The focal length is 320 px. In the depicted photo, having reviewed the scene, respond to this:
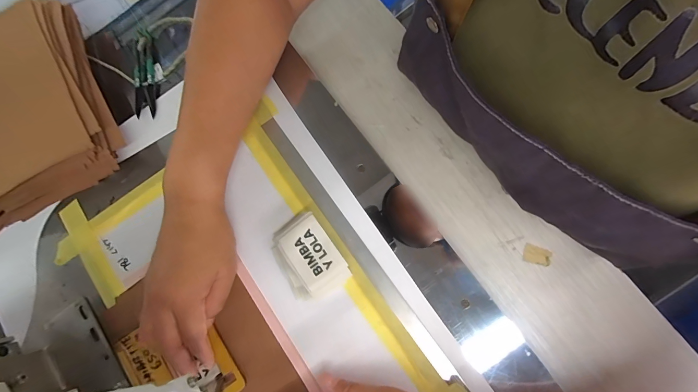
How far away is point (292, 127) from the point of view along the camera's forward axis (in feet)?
1.14

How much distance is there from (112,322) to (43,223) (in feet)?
0.46

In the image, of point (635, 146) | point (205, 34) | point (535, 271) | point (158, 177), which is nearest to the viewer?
point (635, 146)

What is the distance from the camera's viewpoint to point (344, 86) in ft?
1.17

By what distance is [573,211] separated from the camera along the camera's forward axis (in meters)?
0.22

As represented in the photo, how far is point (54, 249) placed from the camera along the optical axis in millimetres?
352

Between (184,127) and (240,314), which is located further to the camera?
(240,314)

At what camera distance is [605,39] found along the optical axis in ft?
0.56

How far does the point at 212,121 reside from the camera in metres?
0.28

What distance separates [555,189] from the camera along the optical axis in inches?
8.54

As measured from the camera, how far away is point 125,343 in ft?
1.03

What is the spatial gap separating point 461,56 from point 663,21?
101 millimetres

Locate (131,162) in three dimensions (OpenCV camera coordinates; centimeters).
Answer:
(-23.8, -3.6, 35.2)

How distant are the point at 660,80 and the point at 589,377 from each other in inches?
10.52

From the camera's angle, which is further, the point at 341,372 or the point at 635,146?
the point at 341,372

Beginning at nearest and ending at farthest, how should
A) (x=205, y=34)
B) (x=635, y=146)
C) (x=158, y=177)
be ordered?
1. (x=635, y=146)
2. (x=205, y=34)
3. (x=158, y=177)

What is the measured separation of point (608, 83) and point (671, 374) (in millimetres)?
278

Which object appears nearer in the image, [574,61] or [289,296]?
[574,61]

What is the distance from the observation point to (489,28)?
204 mm

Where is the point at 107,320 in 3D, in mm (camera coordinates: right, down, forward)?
(-243, 125, 324)

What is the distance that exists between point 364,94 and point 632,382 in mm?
370

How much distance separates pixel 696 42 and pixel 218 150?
1.005ft

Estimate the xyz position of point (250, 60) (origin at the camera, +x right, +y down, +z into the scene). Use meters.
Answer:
(-0.087, -0.119, 0.283)
